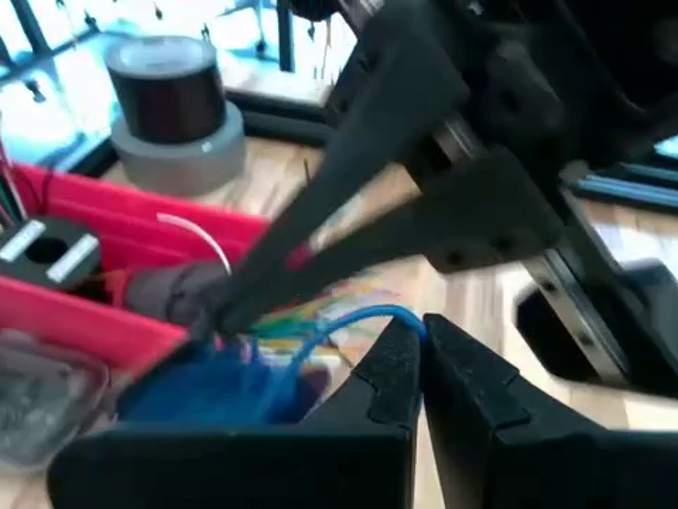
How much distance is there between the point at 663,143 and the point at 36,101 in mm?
2640

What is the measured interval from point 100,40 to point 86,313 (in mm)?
2965

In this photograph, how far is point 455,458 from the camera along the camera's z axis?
2.75 inches

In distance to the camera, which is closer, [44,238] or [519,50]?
[519,50]

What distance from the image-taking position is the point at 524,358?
1.209 ft

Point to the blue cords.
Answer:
[226,382]

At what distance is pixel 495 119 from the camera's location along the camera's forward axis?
116mm

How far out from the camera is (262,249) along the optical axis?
0.357ft

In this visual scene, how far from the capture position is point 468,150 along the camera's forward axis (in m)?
0.119

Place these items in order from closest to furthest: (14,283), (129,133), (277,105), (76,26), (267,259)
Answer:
(267,259), (14,283), (129,133), (277,105), (76,26)

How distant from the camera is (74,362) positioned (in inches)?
12.81

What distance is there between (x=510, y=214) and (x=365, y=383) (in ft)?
0.202

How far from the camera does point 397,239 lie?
0.112 m

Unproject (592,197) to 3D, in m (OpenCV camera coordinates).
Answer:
(0.297, -0.067, 0.517)

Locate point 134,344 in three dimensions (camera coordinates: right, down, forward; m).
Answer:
(-0.128, 0.056, 0.293)

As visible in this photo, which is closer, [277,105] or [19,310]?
[19,310]

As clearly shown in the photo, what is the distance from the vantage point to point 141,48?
46.4 cm

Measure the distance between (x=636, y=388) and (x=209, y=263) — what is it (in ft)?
0.927
